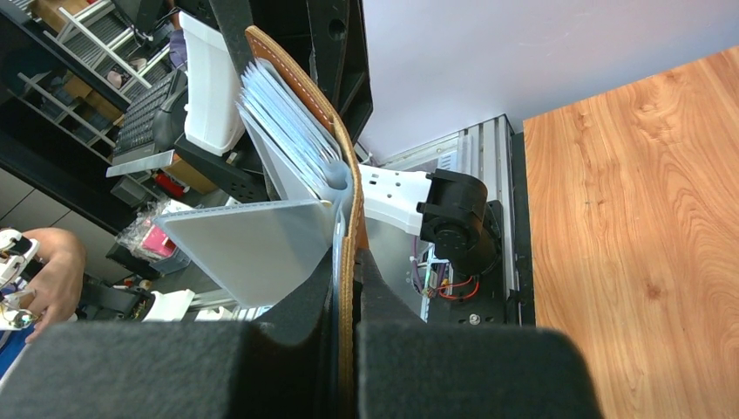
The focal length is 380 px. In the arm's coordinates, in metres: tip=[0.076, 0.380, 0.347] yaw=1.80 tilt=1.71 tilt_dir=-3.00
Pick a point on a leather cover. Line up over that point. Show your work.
Leather cover: at (265, 48)
Where the gripper would land: (351, 256)
Offset right in the picture ≈ 0.009 m (measured parallel to the ground, though from here the point appears left of the landing spot)
Offset up in the picture ≈ 0.040 m
Picture right, in the arm's axes = (cos(yaw), sin(yaw)) = (cos(1.80), sin(1.80)) = (-0.227, 0.974)
Picture up, in the arm's axes = (-sin(yaw), cos(yaw)) = (-0.974, -0.227)
Move = offset right × picture right + offset up × picture up = 0.009 × (-0.227, 0.974) + 0.040 × (-0.974, -0.227) = (-0.041, 0.000) m
Goal = tip + move = (0.076, 0.380) + (-0.041, 0.000) = (0.035, 0.380) m
Distance to move = √((-0.041)² + 0.000²) = 0.041 m
Lined up to begin with (within 0.02 m)? 0.041 ≥ 0.02, so no
